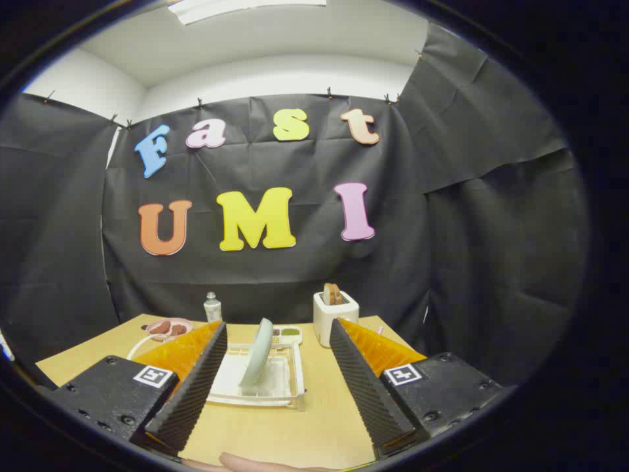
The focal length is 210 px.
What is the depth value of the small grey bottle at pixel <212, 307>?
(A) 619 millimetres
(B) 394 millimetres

(A) 619 millimetres

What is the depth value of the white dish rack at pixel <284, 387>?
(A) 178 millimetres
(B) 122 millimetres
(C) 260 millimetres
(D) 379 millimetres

(D) 379 millimetres

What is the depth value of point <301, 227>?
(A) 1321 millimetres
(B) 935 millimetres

(B) 935 millimetres

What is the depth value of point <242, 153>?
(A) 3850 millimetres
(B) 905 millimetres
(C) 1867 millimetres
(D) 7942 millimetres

(B) 905 millimetres

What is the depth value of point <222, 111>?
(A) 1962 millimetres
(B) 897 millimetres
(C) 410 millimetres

(B) 897 millimetres

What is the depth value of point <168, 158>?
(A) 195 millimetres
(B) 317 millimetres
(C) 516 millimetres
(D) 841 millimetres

(D) 841 millimetres

